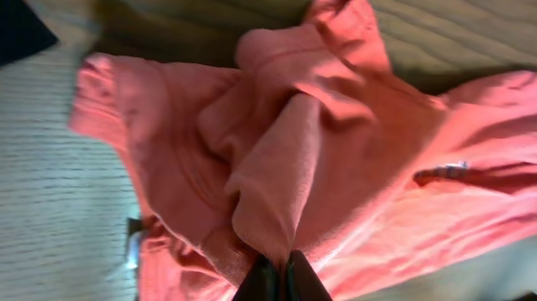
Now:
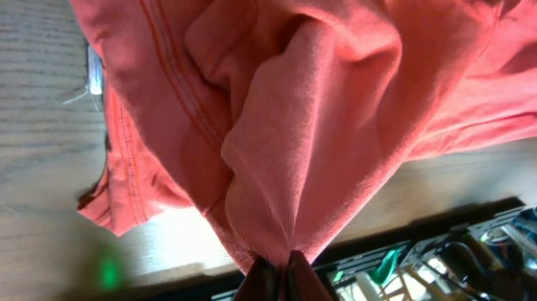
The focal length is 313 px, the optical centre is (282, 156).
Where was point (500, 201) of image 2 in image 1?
[517, 299]
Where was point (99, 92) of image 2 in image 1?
[134, 266]
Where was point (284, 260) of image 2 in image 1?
on the gripper
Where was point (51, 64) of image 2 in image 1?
[99, 250]
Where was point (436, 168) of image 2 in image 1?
[439, 279]
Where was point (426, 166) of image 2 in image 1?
[428, 279]
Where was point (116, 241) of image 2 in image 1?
out of view
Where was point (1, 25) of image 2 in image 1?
[69, 229]
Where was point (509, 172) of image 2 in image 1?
[515, 271]
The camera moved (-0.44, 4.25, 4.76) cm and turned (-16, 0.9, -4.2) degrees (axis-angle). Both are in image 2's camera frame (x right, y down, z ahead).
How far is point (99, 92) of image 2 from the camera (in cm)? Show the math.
Match in image 1: (134, 266)
Lens distortion: small
Without the rotation = (134, 266) rotated by (16, -0.9, 4.2) degrees = (131, 164)
Disparity in y = 164 - 92 = 72 px
Pixels from centre = 164 - 156 = 8 px
Depth = (focal length * move down - pixels from centre * move ahead) / disparity = (313 * 4.25 - 8 * 4.76) / 72 = (1330.25 - 38.08) / 72 = 1292.17 / 72 = 17.9 cm
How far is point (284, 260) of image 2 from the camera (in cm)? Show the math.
Match in image 1: it moves with the camera, so can't triangulate
Estimated depth: about 8.8 cm
